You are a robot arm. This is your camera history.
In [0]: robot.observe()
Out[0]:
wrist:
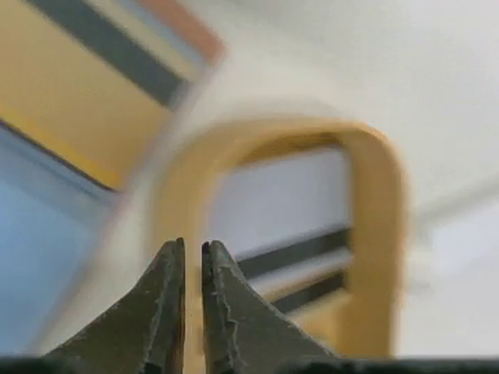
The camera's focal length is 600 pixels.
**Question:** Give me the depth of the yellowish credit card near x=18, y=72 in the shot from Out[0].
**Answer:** 7.4 inches

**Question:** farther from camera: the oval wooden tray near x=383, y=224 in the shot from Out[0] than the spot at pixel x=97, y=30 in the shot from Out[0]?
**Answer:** yes

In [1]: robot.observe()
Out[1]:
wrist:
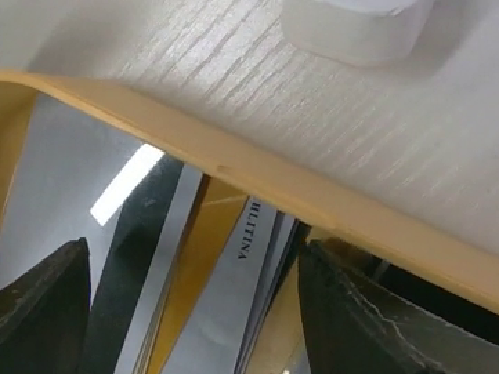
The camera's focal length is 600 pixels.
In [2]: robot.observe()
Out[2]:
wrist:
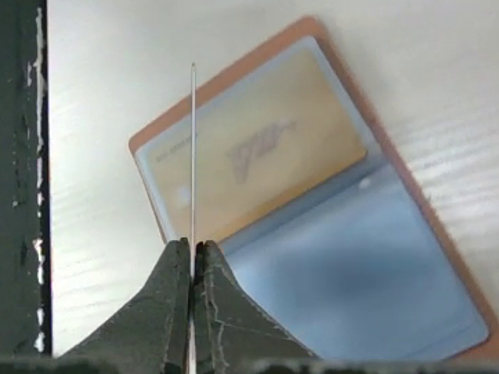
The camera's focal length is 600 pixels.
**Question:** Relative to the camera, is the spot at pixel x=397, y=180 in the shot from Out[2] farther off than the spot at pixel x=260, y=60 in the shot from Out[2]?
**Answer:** no

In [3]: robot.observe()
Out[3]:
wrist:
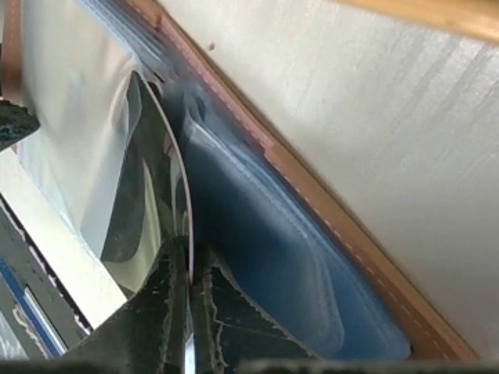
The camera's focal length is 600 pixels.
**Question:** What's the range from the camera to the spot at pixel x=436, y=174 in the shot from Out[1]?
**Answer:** 5.8 inches

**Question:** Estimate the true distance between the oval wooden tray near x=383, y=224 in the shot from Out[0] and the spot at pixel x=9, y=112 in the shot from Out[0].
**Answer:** 6.2 inches

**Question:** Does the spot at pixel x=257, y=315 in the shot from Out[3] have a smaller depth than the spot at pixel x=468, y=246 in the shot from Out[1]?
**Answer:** yes

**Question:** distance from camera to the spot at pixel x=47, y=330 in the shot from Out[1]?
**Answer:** 4.1 inches

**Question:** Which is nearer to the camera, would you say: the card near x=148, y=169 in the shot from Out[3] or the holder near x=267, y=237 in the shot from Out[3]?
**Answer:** the holder

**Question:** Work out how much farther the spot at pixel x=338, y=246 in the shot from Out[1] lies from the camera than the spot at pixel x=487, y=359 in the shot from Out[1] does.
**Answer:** 2.8 inches

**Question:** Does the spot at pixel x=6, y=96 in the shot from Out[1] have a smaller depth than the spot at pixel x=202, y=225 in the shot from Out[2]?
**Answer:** yes

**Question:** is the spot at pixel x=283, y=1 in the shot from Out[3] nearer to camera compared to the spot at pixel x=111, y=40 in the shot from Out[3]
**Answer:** yes

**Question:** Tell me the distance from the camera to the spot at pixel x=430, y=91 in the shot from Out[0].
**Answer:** 12.1 inches

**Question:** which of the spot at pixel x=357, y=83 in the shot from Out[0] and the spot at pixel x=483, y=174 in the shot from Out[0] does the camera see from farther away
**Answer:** the spot at pixel x=483, y=174 in the shot from Out[0]

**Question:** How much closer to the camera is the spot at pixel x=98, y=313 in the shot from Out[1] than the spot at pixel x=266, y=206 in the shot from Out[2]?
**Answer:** 2.9 inches

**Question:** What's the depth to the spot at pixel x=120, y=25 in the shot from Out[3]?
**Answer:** 5.5 inches

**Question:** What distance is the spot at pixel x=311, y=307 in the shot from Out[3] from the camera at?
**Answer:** 4.8 inches

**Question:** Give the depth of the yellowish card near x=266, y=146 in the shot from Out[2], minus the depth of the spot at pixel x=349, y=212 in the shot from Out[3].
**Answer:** 5.1 inches

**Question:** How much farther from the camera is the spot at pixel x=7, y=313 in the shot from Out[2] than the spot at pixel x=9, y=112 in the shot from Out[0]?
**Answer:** 4.2 inches

